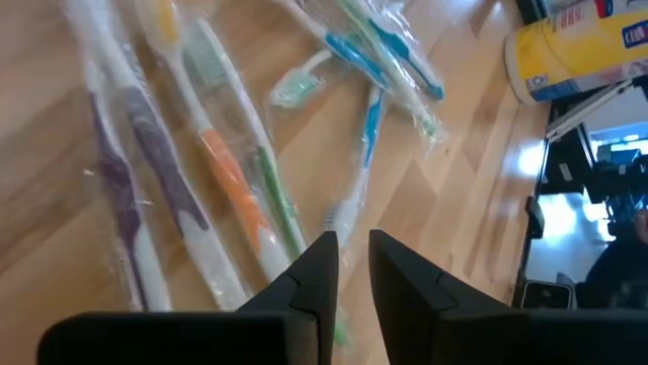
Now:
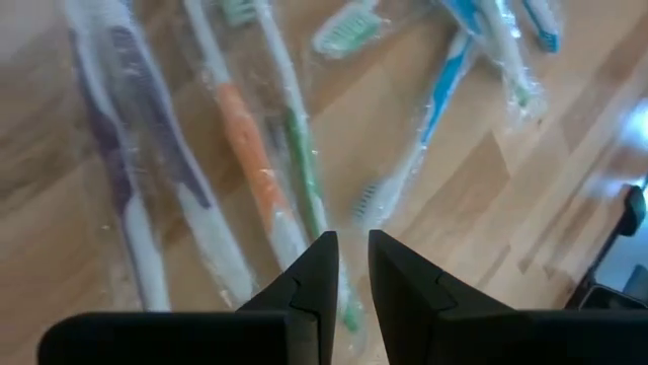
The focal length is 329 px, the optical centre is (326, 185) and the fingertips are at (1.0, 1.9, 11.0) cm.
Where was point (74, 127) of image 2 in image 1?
[90, 169]
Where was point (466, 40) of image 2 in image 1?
[379, 91]
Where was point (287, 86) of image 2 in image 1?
[256, 130]
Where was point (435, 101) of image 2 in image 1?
[368, 136]
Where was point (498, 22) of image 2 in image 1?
[399, 77]
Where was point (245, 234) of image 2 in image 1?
[239, 256]
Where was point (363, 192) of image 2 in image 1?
[327, 215]
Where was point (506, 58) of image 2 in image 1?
[410, 101]
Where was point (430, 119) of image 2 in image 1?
[367, 148]
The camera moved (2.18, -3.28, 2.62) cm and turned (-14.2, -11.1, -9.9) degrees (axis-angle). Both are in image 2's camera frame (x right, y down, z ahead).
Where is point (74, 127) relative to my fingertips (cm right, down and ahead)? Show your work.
Match in image 1: (90, 169)
Lens distortion: small
Corrected for the turn = (90, 169) rotated by (14.2, 11.1, 9.9) degrees = (178, 57)
Disparity in x = 178 − 74 = 104 px
Pixels from centre = 178 − 326 = -148 px
Depth = (focal length × move right − pixels from centre × move ahead) ÷ disparity = (329 × 2.18 − (-148) × 2.62) ÷ 104 = (717.22 − (-387.76)) ÷ 104 = 1104.98 ÷ 104 = 10.6 cm
Right of the camera = (x − centre x) × depth ÷ focal length = (74 − 326) × 10.6 ÷ 329 = -8.1 cm
Down from the camera = (y − centre y) × depth ÷ focal length = (127 − 185) × 10.6 ÷ 329 = -1.9 cm
From the fingertips = (right, down, depth) − fingertips = (-8.1, -1.9, 10.6) − (1.0, 1.9, 11.0) = (-9.1, -3.8, -0.4) cm
Between the fingers? no
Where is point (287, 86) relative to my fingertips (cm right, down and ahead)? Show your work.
Match in image 1: (256, 130)
Lens distortion: small
Corrected for the turn = (256, 130) rotated by (14.2, 11.1, 9.9) degrees = (336, 36)
Disparity in y = 36 − 86 = -50 px
Pixels from centre = 36 − 185 = -149 px
Depth = (focal length × move down − pixels from centre × move ahead) ÷ disparity = (329 × (-3.28) − (-149) × 2.62) ÷ (-50) = (-1079.12 − (-390.38)) ÷ (-50) = -688.74 ÷ (-50) = 13.8 cm
Right of the camera = (x − centre x) × depth ÷ focal length = (287 − 326) × 13.8 ÷ 329 = -1.6 cm
Down from the camera = (y − centre y) × depth ÷ focal length = (86 − 185) × 13.8 ÷ 329 = -4.2 cm
From the fingertips = (right, down, depth) − fingertips = (-1.6, -4.2, 13.8) − (1.0, 1.9, 11.0) = (-2.6, -6.1, 2.8) cm
Between the fingers? no
